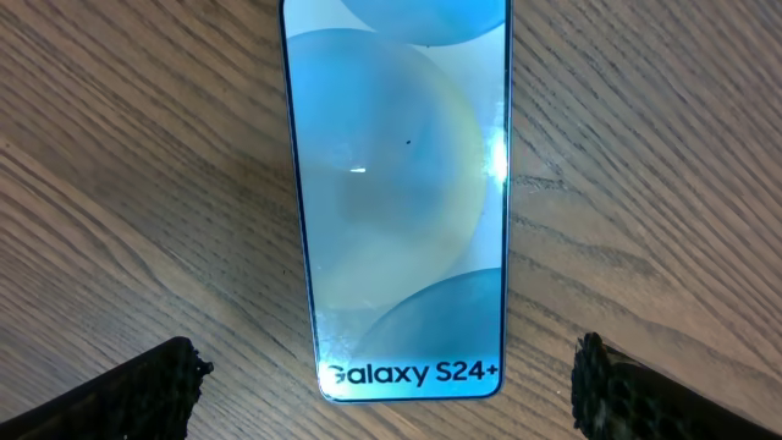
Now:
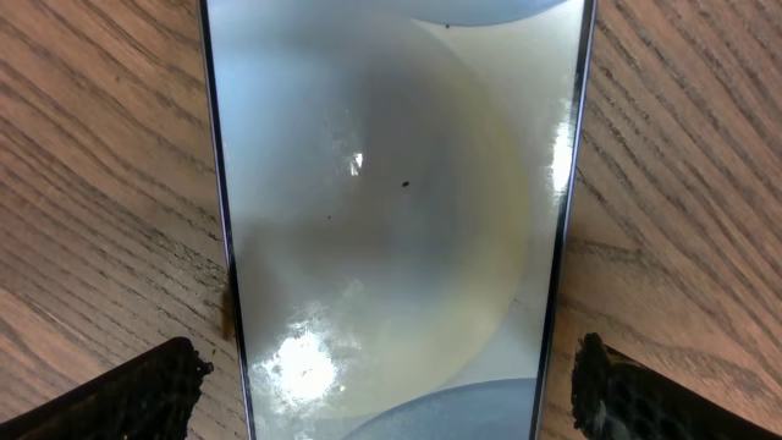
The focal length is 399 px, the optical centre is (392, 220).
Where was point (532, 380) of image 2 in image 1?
[499, 269]
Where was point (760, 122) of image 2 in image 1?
[622, 94]
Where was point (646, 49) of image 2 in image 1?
[548, 53]
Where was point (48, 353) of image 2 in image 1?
[169, 281]
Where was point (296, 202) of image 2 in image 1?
[341, 159]
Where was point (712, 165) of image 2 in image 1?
[598, 122]
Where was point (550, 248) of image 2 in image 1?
[501, 180]
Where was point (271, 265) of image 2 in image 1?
[326, 202]
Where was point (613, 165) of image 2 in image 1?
[537, 126]
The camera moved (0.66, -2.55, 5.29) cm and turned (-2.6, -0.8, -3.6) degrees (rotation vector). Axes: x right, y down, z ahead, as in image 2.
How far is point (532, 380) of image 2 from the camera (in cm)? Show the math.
In image 1: (499, 269)
Lens distortion: small
Corrected for the turn = (499, 269) rotated by (2.6, 0.8, 3.6) degrees = (502, 258)
Shift in y = 258 − 380 = -122 px
Pixels from centre = 258 − 220 = 38 px
Depth = (focal length × move down − pixels from centre × move ahead) / shift = (399 × (-2.55) − 38 × 5.29) / (-122) = (-1017.45 − 201.02) / (-122) = -1218.47 / (-122) = 10.0 cm
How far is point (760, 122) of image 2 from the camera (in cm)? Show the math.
In image 1: (622, 94)
Lens distortion: small
Corrected for the turn = (622, 94) rotated by (2.6, 0.8, 3.6) degrees = (641, 88)
Shift in x = 641 − 760 = -119 px
Pixels from centre = 641 − 392 = 249 px
Depth = (focal length × move right − pixels from centre × move ahead) / shift = (399 × 0.66 − 249 × 5.29) / (-119) = (263.34 − 1317.21) / (-119) = -1053.87 / (-119) = 8.9 cm
